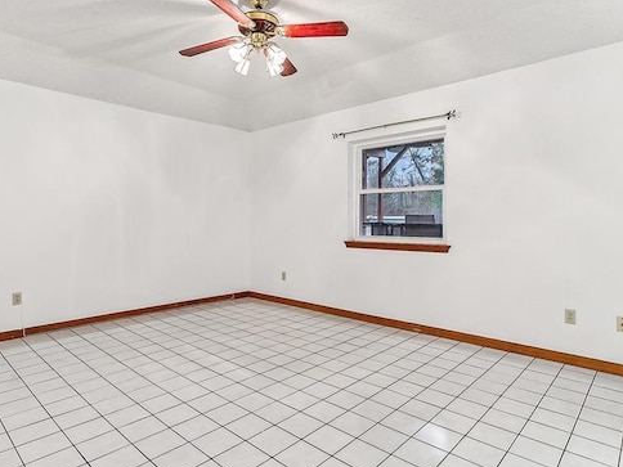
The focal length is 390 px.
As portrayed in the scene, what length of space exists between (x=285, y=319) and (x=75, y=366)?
6.57 ft

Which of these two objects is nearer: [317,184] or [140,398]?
[140,398]

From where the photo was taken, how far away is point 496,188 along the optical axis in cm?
326

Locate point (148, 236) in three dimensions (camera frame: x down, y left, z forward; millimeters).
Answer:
(29, 1837, 4385)

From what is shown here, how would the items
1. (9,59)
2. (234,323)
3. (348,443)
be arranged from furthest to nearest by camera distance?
1. (234,323)
2. (9,59)
3. (348,443)

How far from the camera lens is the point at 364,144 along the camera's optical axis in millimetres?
4259

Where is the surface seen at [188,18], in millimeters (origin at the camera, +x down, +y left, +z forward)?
(-1479, 846, 2671)

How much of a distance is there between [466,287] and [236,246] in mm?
3007

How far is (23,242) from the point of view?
3.50 m

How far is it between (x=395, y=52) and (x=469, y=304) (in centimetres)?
222

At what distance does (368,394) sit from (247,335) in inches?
61.1

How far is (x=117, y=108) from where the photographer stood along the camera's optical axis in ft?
13.4

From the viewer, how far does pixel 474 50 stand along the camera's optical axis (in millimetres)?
3036

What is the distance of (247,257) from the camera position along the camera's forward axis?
540cm

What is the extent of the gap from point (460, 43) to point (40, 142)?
373cm

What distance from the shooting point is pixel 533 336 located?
122 inches

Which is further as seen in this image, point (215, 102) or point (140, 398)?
point (215, 102)

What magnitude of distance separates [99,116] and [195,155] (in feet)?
3.72

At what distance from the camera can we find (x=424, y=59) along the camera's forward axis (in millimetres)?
3247

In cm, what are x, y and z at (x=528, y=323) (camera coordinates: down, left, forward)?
(71, -171, 311)

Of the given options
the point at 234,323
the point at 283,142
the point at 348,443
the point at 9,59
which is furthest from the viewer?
the point at 283,142

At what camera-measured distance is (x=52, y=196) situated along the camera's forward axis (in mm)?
3654

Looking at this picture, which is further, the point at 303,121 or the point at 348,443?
the point at 303,121
